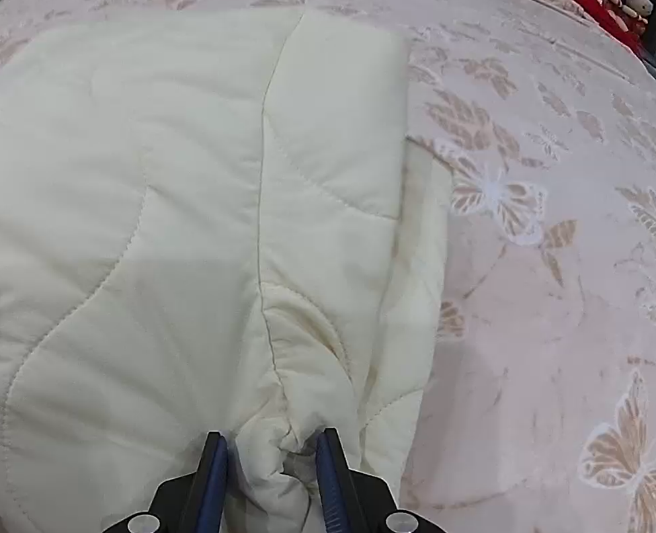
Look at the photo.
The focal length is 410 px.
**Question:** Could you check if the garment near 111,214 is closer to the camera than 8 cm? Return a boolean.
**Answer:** false

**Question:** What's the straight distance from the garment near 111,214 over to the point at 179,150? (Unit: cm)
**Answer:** My estimate is 3.0 cm.

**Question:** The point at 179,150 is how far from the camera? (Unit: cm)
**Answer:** Depth: 12.2 cm.

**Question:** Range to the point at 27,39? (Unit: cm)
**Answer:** The depth is 41.9 cm.

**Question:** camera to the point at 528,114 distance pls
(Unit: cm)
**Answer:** That's 43.3 cm.

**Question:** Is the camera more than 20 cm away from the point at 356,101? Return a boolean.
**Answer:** false

